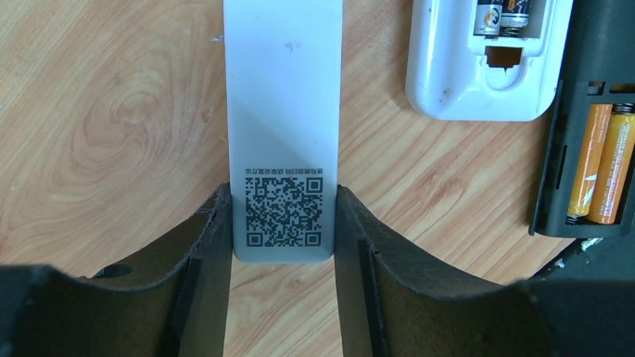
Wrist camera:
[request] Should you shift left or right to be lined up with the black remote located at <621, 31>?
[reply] right
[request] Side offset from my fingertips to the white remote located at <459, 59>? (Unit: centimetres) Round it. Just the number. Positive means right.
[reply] 5
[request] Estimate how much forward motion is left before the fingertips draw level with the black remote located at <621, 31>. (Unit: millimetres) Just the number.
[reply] 30
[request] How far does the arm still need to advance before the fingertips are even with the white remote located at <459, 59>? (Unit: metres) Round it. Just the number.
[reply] 0.02
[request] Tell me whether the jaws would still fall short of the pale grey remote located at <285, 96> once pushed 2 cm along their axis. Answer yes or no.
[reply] no
